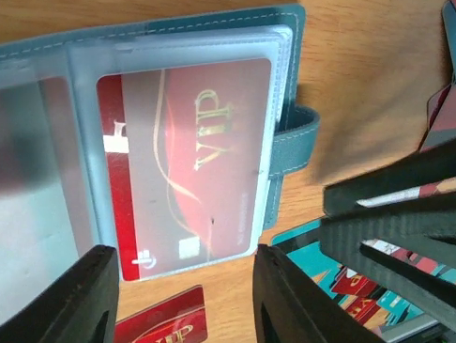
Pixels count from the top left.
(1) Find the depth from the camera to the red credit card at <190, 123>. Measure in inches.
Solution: 4.5 inches.
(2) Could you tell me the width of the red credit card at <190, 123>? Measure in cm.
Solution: 5.3 centimeters.
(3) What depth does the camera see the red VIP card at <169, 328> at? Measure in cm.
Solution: 19.3 centimeters.
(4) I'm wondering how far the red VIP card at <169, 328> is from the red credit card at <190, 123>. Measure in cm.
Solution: 13.1 centimeters.
